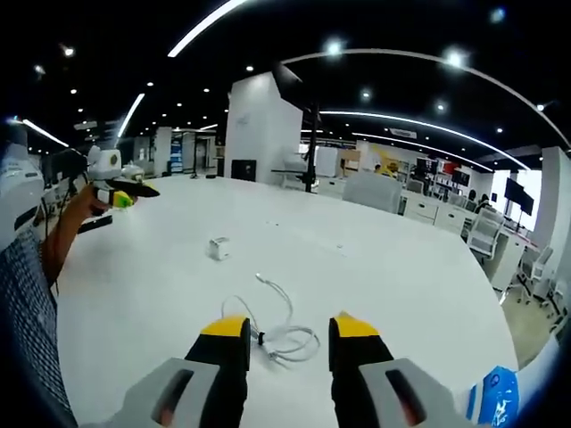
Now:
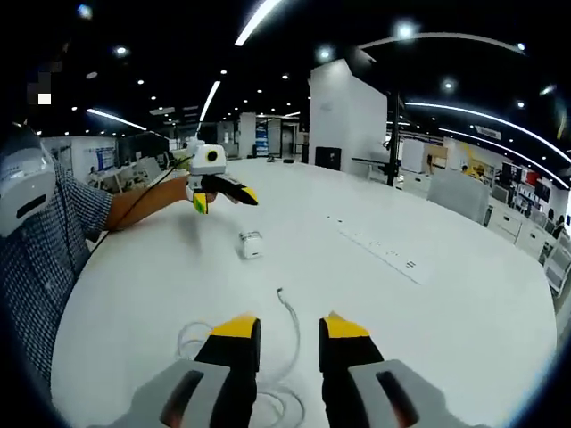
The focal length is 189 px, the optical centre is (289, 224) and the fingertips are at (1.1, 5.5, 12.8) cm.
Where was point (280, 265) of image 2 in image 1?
[248, 259]
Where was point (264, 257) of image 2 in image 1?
[233, 256]
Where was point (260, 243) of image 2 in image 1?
[228, 246]
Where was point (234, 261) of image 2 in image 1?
[208, 262]
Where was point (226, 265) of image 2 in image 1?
[205, 266]
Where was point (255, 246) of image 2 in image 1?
[225, 249]
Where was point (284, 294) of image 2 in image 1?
[263, 276]
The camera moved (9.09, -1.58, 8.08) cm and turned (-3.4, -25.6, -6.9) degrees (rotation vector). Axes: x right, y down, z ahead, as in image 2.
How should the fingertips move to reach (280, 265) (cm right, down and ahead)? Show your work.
Same point in image 1: (248, 259)
Lens distortion: small
Without the rotation = (248, 259) rotated by (3.4, 25.6, 6.9) degrees = (330, 247)
Parallax in x = 330 − 280 = 50 px
Pixels from centre = 330 − 289 = 41 px
Depth = (focal length × move right − pixels from centre × move ahead) ÷ parallax = (189 × 9.09 − 41 × 8.08) ÷ 50 = (1718.01 − 331.28) ÷ 50 = 1386.73 ÷ 50 = 27.7 cm
Right of the camera = (x − centre x) × depth ÷ focal length = (280 − 289) × 27.7 ÷ 189 = -1.3 cm
Down from the camera = (y − centre y) × depth ÷ focal length = (265 − 224) × 27.7 ÷ 189 = 6.0 cm
From the fingertips = (right, down, depth) − fingertips = (-1.3, 6.0, 27.7) − (1.1, 5.5, 12.8) = (-2.4, 0.5, 14.9) cm
Between the fingers? no
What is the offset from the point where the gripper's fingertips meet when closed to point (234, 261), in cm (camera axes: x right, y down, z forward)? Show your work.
Same point in image 1: (208, 262)
Lens distortion: small
Without the rotation = (208, 262) rotated by (3.4, 25.6, 6.9) degrees = (294, 243)
Parallax in x = 294 − 234 = 60 px
Pixels from centre = 294 − 289 = 5 px
Depth = (focal length × move right − pixels from centre × move ahead) ÷ parallax = (189 × 9.09 − 5 × 8.08) ÷ 60 = (1718.01 − 40.4) ÷ 60 = 1677.61 ÷ 60 = 28.0 cm
Right of the camera ≈ -8.5 cm
Down from the camera ≈ 5.7 cm
From the fingertips = (right, down, depth) − fingertips = (-8.5, 5.7, 28.0) − (1.1, 5.5, 12.8) = (-9.6, 0.2, 15.2) cm
Between the fingers? no
